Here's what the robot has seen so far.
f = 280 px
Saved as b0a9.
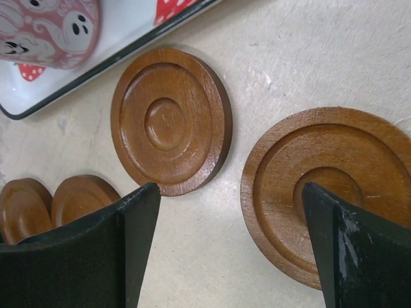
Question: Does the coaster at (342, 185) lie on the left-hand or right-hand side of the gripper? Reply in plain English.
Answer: To reach the coaster at (342, 185), the hand has to go right.

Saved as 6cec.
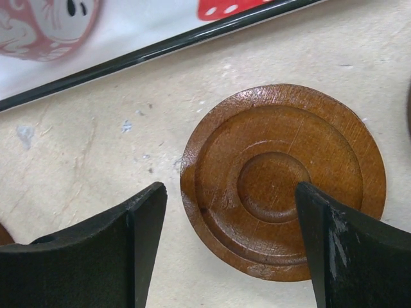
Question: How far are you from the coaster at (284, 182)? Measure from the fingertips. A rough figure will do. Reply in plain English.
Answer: The coaster at (284, 182) is located 3 centimetres from the end effector's fingertips.

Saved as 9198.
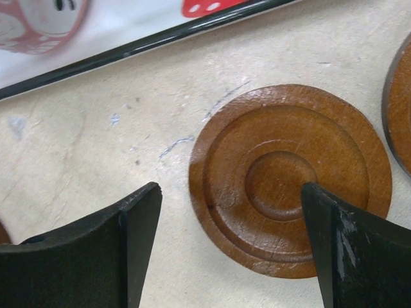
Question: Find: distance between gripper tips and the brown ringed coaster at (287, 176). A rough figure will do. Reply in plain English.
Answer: Distance from the claw tips to the brown ringed coaster at (287, 176) is estimated at 3 centimetres.

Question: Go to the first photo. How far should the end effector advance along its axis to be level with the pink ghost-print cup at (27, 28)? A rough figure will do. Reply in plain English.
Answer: Moving straight along its axis, the tool tip reaches the level of the pink ghost-print cup at (27, 28) after 10 centimetres.

